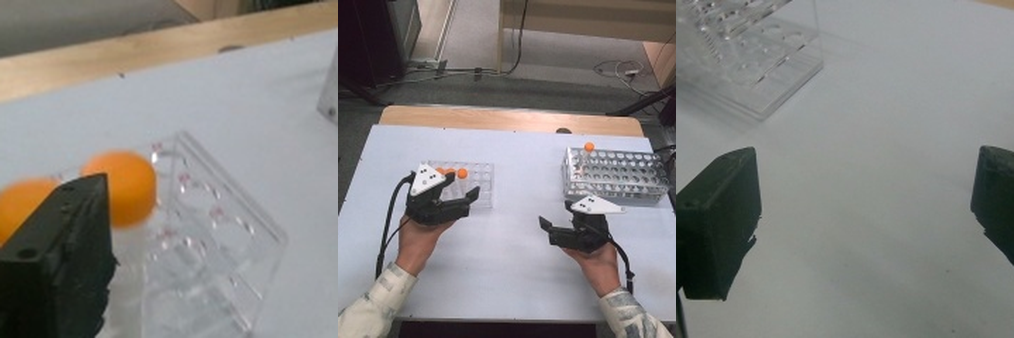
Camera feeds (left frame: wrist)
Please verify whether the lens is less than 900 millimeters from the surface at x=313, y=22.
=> yes
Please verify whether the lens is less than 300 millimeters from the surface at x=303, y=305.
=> yes
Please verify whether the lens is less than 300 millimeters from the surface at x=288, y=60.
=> no
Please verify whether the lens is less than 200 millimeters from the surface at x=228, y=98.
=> no
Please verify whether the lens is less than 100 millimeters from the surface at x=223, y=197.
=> no
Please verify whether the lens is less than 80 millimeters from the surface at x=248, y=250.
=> no
